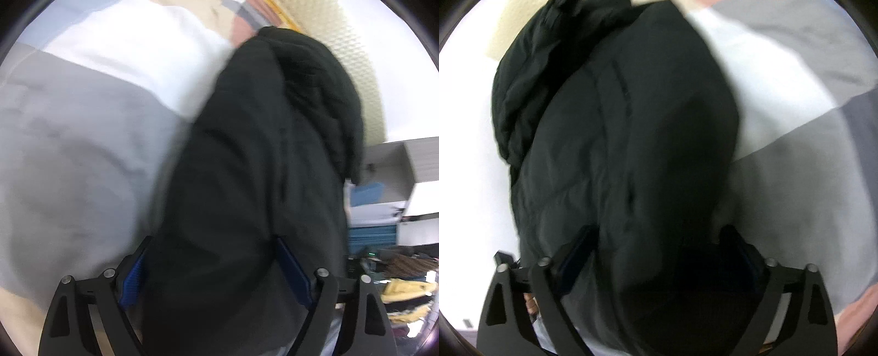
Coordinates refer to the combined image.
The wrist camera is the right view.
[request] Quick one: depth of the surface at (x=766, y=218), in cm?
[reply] 7.4 cm
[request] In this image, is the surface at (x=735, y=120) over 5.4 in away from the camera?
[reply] no
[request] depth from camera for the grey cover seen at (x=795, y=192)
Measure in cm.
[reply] 6.5 cm
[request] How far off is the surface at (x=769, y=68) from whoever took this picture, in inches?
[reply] 2.6 in
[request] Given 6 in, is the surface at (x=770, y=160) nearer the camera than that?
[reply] yes
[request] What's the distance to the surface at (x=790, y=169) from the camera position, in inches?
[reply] 2.6 in
